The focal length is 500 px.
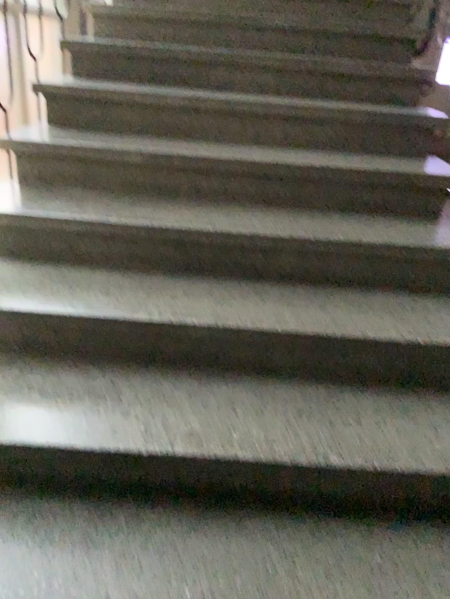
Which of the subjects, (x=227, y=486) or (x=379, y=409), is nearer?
(x=227, y=486)

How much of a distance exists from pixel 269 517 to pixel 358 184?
1.15 metres

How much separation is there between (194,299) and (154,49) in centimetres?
136

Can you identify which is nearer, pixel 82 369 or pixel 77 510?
pixel 77 510

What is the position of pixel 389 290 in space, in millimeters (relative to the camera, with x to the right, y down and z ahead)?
(520, -9, 1580)

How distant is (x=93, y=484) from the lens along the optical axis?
116 cm

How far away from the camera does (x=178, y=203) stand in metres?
1.71

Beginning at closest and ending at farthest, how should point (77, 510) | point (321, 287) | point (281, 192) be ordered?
point (77, 510) → point (321, 287) → point (281, 192)

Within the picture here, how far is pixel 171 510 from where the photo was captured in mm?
1140

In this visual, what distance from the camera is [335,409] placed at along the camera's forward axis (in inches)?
50.0

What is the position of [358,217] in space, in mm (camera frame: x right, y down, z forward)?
(474, -266, 1766)

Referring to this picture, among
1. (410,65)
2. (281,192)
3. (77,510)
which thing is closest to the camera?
(77,510)

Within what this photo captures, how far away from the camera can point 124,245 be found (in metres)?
1.59

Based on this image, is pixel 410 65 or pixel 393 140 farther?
pixel 410 65

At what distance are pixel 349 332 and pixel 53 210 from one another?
0.97m

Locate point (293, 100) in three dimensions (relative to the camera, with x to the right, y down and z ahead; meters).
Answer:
(0.27, -0.75, 1.95)

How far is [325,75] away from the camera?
7.17 feet

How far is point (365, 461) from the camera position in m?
1.13

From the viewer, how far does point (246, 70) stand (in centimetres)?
220

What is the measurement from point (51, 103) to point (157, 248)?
886mm

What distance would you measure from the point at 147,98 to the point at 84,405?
4.25 feet

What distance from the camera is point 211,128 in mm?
1961

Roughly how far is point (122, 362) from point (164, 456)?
1.08ft
